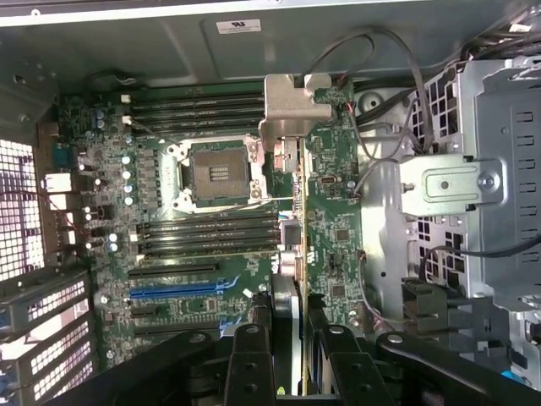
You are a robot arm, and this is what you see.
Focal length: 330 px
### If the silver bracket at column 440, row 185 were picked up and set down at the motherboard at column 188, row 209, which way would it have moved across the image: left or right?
left

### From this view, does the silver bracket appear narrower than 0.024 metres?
no

